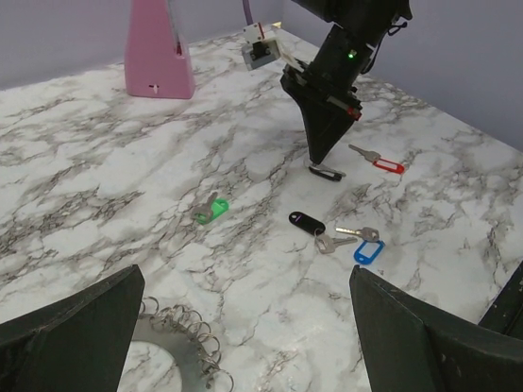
### Is 38 in more than the distance from the fingertips to the black-tagged key at (327, 172)?
Yes.

